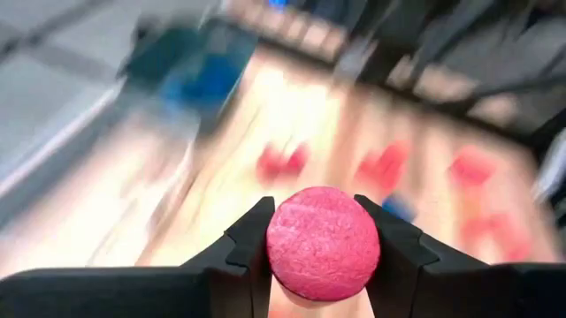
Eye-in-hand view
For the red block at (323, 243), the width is 3 centimeters.
